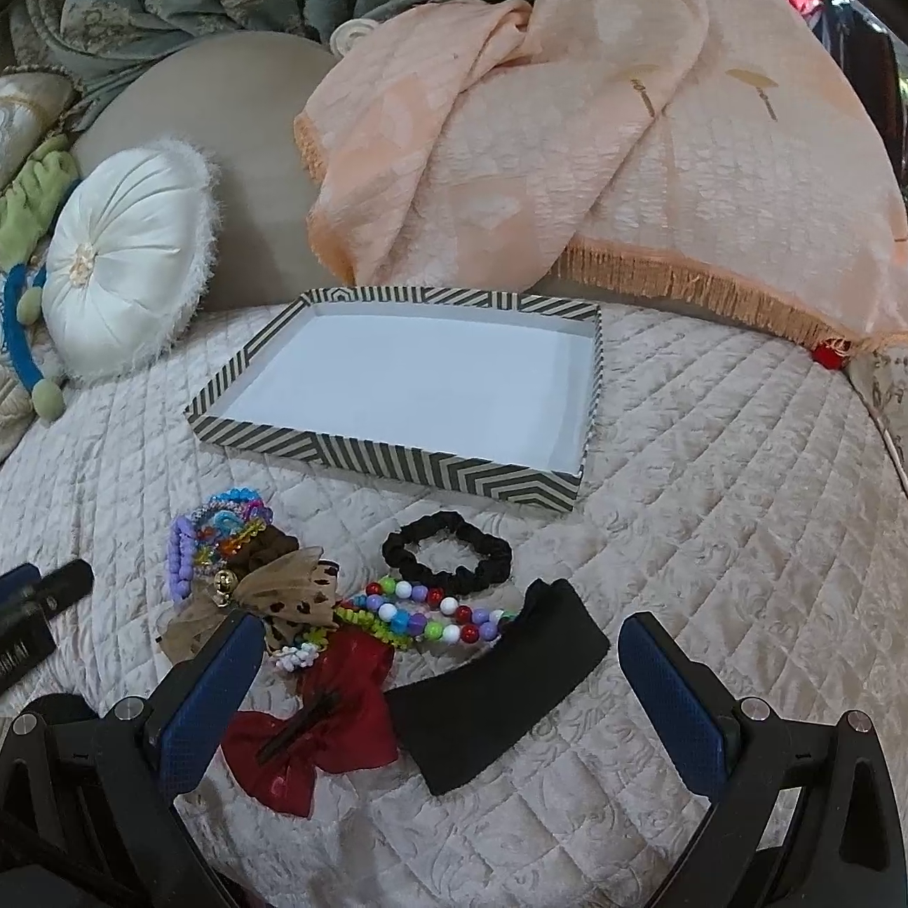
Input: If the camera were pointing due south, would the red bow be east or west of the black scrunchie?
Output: east
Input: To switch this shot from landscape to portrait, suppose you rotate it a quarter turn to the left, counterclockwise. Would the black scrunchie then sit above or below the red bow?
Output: above
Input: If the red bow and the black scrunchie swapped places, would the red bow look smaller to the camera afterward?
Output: yes
